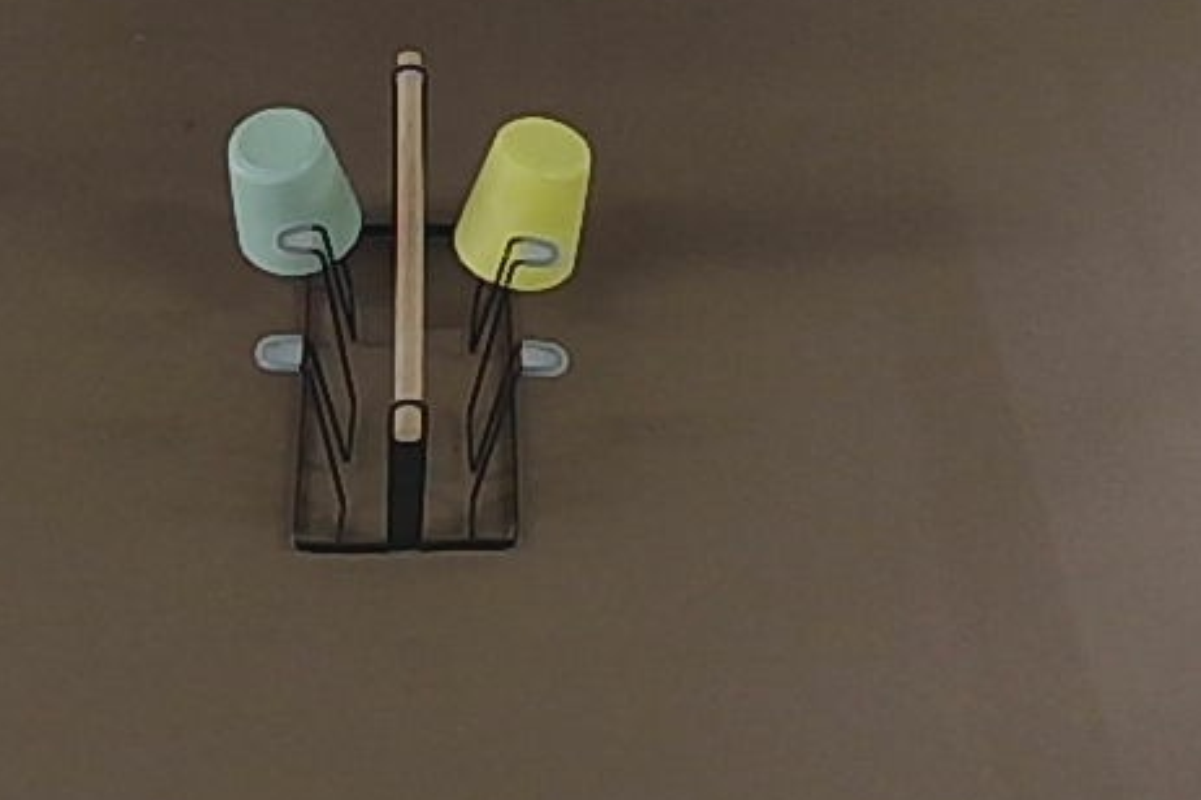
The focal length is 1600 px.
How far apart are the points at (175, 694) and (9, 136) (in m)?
0.425
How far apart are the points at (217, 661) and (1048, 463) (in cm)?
51.8
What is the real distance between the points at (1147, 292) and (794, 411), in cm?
26.2
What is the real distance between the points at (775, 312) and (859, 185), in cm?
12.8
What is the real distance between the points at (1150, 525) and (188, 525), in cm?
57.7
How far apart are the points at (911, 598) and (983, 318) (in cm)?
20.9
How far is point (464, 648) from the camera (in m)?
0.910
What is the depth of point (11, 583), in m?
0.927
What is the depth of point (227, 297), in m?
1.045
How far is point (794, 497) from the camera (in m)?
0.968
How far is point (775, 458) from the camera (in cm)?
98.7
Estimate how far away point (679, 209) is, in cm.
109.6
